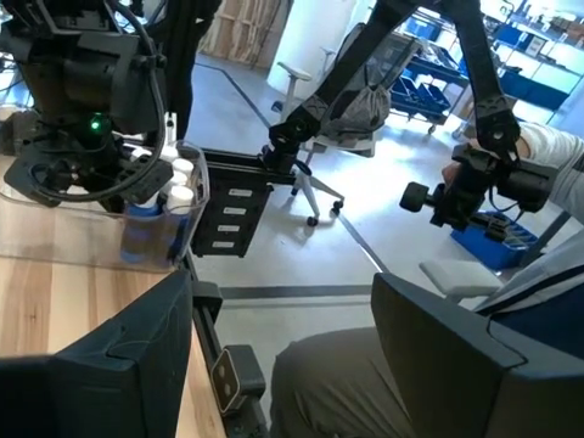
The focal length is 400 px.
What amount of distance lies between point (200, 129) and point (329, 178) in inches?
41.30

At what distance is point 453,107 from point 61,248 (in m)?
5.537

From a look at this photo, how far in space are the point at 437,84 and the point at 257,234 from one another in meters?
3.786

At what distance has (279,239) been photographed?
2154mm

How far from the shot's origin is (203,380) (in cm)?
36.8

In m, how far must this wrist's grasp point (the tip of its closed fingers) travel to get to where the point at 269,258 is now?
1.879

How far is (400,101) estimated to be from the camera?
4.721 metres

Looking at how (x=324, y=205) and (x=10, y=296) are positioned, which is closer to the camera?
(x=10, y=296)

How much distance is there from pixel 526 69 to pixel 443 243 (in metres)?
3.562

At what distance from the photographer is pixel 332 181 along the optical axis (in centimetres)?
304.1

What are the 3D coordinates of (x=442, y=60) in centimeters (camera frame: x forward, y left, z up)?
(474.0, -173.8, 185.0)

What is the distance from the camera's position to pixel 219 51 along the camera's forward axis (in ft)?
15.683

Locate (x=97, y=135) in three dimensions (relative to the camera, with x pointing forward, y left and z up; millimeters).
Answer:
(369, 189, 81)

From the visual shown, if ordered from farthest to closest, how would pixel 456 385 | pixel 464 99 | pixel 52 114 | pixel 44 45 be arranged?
pixel 464 99, pixel 52 114, pixel 44 45, pixel 456 385

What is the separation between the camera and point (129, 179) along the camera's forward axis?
1.216 ft

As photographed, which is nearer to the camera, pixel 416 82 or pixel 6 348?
pixel 6 348

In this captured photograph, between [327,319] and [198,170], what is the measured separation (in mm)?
1402

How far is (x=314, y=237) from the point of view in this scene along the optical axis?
229.1 centimetres

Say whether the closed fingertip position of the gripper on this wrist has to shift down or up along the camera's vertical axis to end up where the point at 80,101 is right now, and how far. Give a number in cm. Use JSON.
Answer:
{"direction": "up", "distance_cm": 12.7}

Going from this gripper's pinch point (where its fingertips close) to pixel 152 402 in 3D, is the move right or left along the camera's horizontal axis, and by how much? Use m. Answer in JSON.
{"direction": "left", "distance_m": 0.023}

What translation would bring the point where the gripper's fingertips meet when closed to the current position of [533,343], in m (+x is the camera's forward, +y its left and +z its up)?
(-0.040, -0.040, -0.001)

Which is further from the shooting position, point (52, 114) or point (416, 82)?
point (416, 82)

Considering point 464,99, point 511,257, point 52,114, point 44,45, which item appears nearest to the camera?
point 44,45

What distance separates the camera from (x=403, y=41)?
200.6 cm

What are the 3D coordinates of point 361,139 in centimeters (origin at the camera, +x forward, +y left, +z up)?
(218.5, -37.4, 43.3)

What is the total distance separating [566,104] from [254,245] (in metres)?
4.912

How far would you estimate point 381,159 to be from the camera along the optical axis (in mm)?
3890
